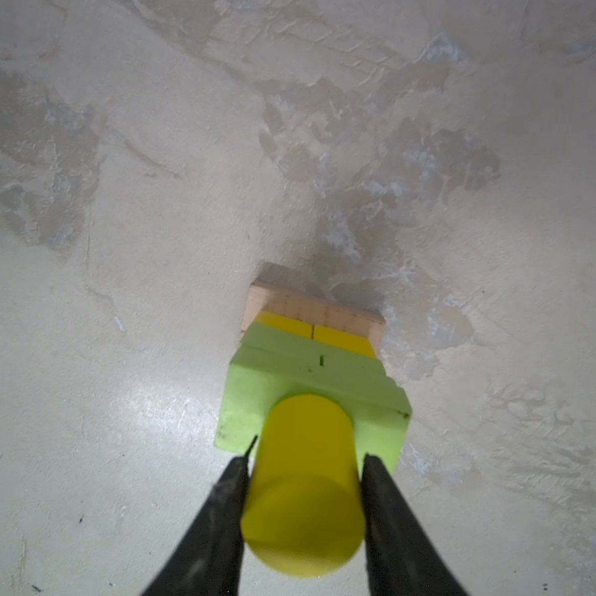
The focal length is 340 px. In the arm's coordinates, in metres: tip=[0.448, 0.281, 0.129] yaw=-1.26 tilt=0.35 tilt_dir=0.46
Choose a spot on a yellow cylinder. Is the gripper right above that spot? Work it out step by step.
Yellow cylinder: at (302, 523)
Where the gripper would land: (301, 483)
Offset right in the picture ≈ 0.001 m
Offset up in the picture ≈ 0.004 m
Picture right, in the arm's axes = (cos(yaw), sin(yaw)) = (cos(-1.26), sin(-1.26)) = (0.306, -0.952)
Picture up, in the arm's axes = (-sin(yaw), cos(yaw)) = (0.952, 0.306)
Move = offset right · picture right + offset up · picture up = 0.001 · (0.306, -0.952) + 0.004 · (0.952, 0.306) = (0.004, 0.000) m
Target = tip + move = (0.448, 0.281) + (0.004, 0.000) = (0.452, 0.281) m
Distance to move = √(0.004² + 0.000²) = 0.004 m
Lined up (within 0.02 m)? 0.004 < 0.02, so yes
